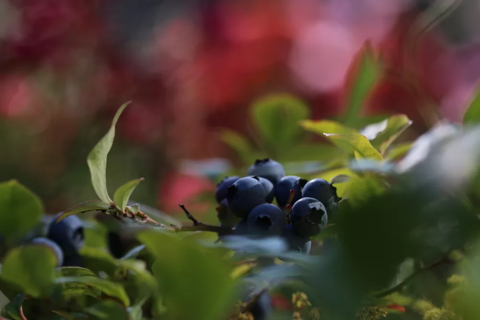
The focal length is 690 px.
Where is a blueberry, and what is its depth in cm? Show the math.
Position in the image: (67, 234)
Edges: (57, 216), (75, 254)
Apparent size = sqrt((75 - 57)**2 + (254 - 216)**2) = 42 px
Real size ~ 1.2 cm
Depth = focal length * real size / apparent size = 690 * 1.2 / 42 = 19.7 cm
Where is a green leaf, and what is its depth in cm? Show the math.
Position in the image: (101, 159)
Edges: (96, 194), (123, 103)
Apparent size = sqrt((123 - 96)**2 + (194 - 103)**2) = 95 px
Real size ~ 2.3 cm
Depth = focal length * real size / apparent size = 690 * 2.3 / 95 = 16.7 cm
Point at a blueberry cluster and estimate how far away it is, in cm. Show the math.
Position in the image: (270, 217)
Edges: (215, 195), (335, 212)
Apparent size = sqrt((335 - 215)**2 + (212 - 195)**2) = 121 px
Real size ~ 3.0 cm
Depth = focal length * real size / apparent size = 690 * 3.0 / 121 = 17.1 cm
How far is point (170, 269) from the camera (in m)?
0.131
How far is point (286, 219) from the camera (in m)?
0.169
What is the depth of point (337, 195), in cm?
16.9
